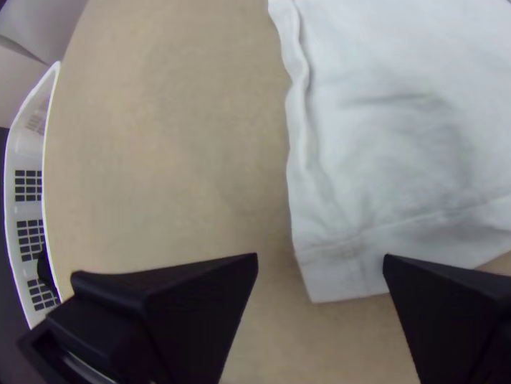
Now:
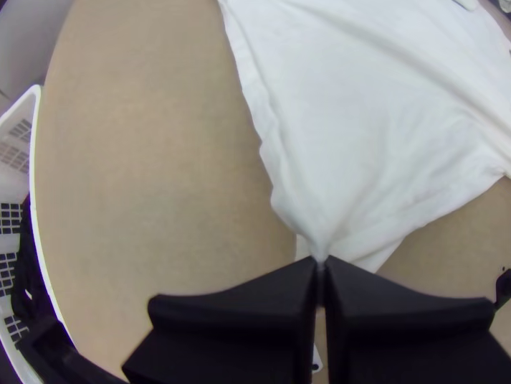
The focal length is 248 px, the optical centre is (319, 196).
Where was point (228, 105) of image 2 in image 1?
[251, 102]
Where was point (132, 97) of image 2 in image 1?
[130, 84]
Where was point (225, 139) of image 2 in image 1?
[239, 163]
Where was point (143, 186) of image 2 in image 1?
[131, 213]
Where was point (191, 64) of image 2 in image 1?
[206, 35]
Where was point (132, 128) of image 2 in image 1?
[124, 128]
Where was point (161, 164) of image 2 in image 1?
[151, 187]
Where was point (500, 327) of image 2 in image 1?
out of view
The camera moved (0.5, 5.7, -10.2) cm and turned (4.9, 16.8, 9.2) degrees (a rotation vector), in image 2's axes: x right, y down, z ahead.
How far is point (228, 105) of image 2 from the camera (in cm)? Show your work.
Match in image 1: (251, 102)
Lens distortion: too large to triangulate
Estimated depth ≈ 22.1 cm
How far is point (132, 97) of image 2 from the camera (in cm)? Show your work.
Match in image 1: (130, 84)
Lens distortion: too large to triangulate
Estimated depth ≈ 19.7 cm
